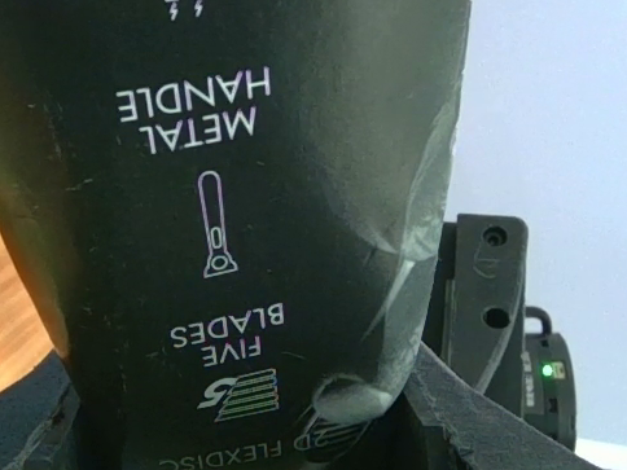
Prompt: What distance is the spot at <315, 370> from the camera at? Round it.
Response: Around 9cm

Prompt: I'm trying to figure out if the spot at <362, 418> or the pack near <236, 141> is closer to the camera. Which?
Response: The pack near <236, 141>

Prompt: What distance is the spot at <372, 411> from the camera at? Round it.
Response: Around 10cm

Prompt: the spot at <135, 396> or the spot at <170, 91> nearer to camera
Response: The spot at <170, 91>

Prompt: what is distance between the spot at <372, 411> and the spot at <101, 317>
Round it.
Response: Around 4cm

Prompt: From this vantage point, how far off is the spot at <101, 317>? Round it.
Response: Around 8cm

Prompt: I want to know how far the spot at <44, 433> is from the camera. Round it.
Response: Around 9cm

